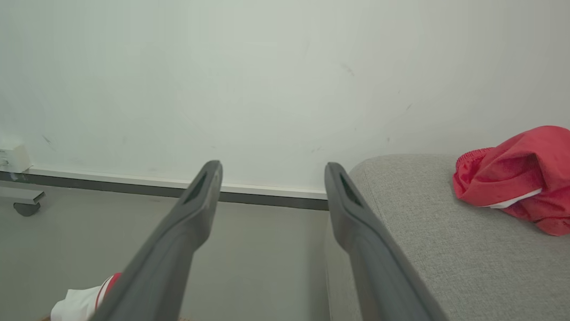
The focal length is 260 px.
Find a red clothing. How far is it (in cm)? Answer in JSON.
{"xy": [545, 160], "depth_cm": 23.8}
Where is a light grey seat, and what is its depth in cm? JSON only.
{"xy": [506, 274], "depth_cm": 23.0}
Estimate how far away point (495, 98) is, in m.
0.617
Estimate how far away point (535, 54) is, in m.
0.561
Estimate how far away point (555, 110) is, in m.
0.612
